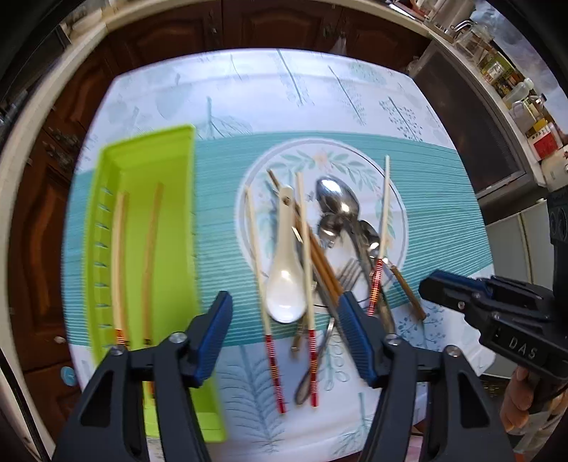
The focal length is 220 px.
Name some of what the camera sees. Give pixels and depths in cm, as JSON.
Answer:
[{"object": "large steel spoon", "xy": [336, 198], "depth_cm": 22.4}, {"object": "fork", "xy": [348, 273], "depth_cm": 21.7}, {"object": "green tray", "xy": [170, 198], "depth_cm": 20.7}, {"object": "white ceramic spoon", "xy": [285, 277], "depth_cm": 20.6}]

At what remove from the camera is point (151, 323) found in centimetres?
17.6

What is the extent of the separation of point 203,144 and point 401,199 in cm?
25.5

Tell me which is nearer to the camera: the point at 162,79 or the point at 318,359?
the point at 318,359

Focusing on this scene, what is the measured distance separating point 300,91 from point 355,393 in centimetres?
40.5

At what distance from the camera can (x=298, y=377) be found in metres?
0.187

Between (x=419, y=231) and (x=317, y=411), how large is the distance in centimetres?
24.8

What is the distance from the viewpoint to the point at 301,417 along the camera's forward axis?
0.175 m

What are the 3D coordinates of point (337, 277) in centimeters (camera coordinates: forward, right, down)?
(21.4, 5.5, 3.7)

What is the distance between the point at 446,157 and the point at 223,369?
46.2 centimetres

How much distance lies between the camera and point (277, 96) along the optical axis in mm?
263

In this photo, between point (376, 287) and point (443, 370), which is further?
point (376, 287)

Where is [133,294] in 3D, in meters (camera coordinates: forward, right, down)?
(0.179, -0.151, 0.054)

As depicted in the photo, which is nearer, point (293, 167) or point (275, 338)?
point (275, 338)

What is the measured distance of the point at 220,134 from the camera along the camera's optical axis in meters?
0.236

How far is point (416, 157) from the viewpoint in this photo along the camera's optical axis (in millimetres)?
275

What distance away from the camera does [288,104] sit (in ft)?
0.858

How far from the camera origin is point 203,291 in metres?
0.194
